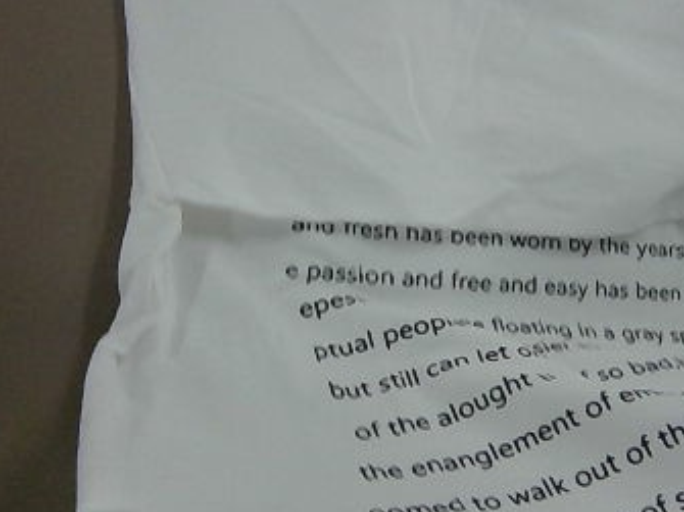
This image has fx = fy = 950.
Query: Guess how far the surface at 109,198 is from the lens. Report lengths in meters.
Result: 0.432 meters.
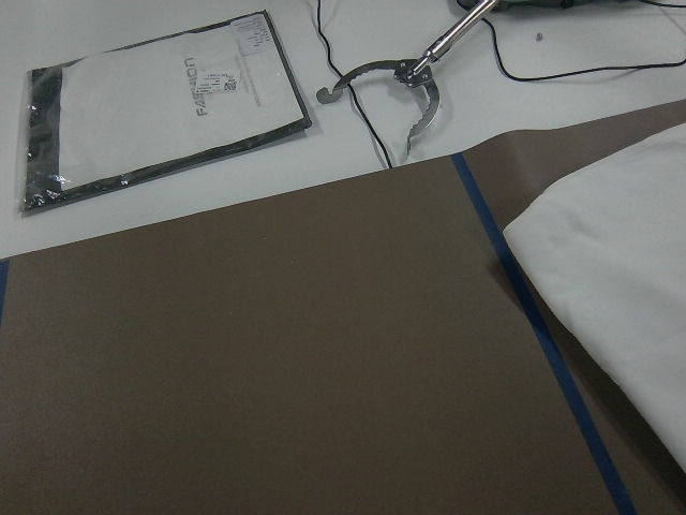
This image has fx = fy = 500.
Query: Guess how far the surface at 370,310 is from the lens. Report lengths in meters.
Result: 0.373 meters.
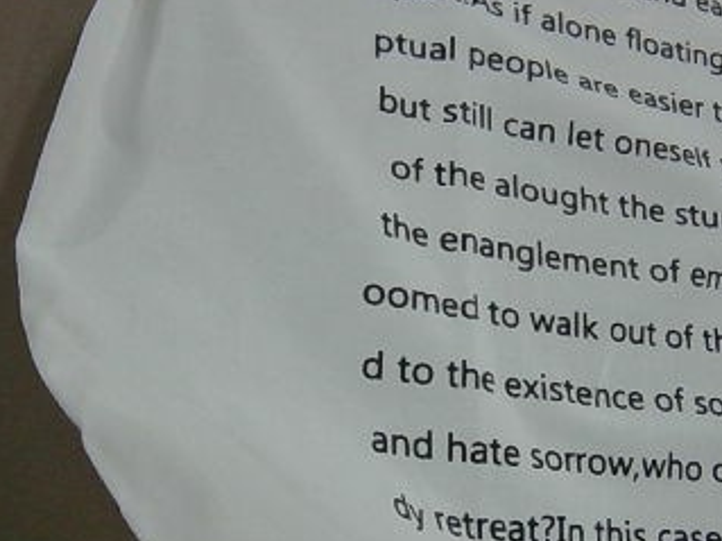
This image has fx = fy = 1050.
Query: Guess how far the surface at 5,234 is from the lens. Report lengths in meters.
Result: 0.290 meters.
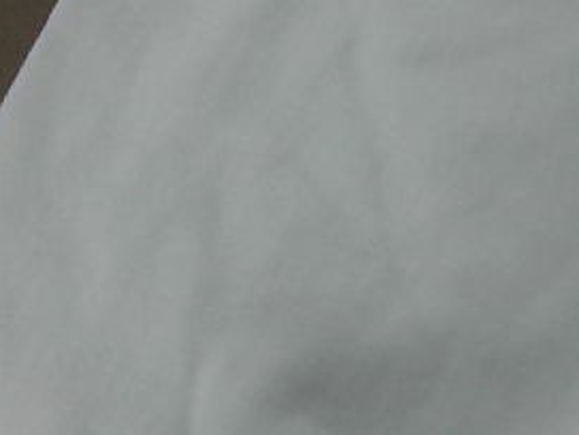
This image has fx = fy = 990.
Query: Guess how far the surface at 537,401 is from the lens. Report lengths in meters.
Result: 0.174 meters.
